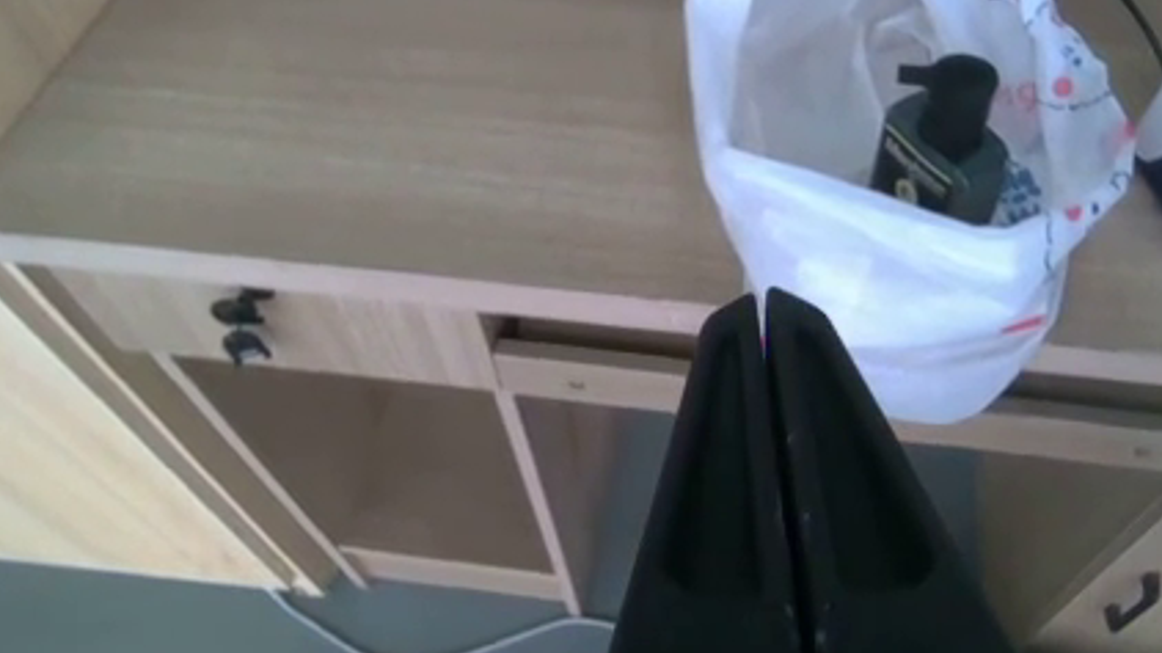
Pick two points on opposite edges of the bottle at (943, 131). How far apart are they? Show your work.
Real size ≈ 6.1 cm
Edges: (886, 114), (1005, 149)
Size in pixels = √((1005 - 886)² + (149 - 114)²) = 124 px
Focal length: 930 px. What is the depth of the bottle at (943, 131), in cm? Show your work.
Depth = focal length × real size / size in pixels = 930 × 6.1 / 124 = 45.8 cm
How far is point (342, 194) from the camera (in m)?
0.567
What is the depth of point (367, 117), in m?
0.605
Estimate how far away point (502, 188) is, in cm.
57.0
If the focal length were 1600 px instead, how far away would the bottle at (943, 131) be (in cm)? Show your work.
Depth = focal length × real size / size in pixels = 1600 × 6.1 / 124 = 78.7 cm
